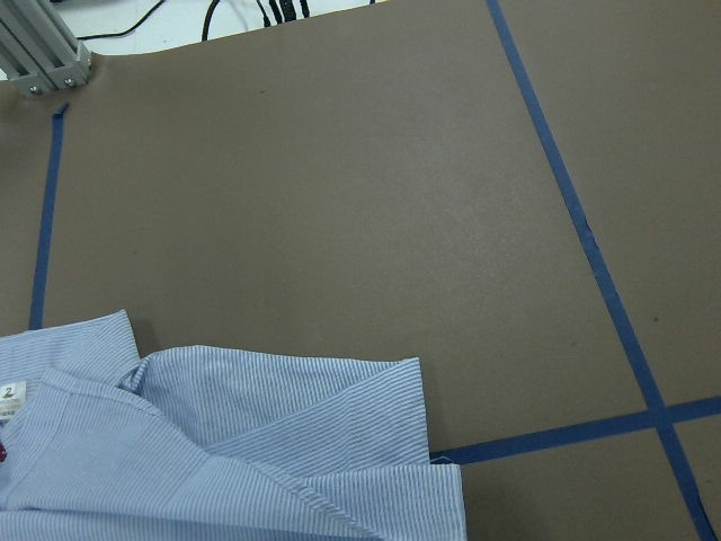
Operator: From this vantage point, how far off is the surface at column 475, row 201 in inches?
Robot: Around 14.9 inches.
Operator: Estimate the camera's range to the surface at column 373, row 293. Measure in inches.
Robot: Around 14.0 inches.
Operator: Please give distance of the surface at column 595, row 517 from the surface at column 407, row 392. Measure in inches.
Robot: Around 4.8 inches.
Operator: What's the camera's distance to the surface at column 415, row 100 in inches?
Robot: Around 16.8 inches.
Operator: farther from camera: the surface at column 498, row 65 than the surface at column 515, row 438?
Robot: Yep.
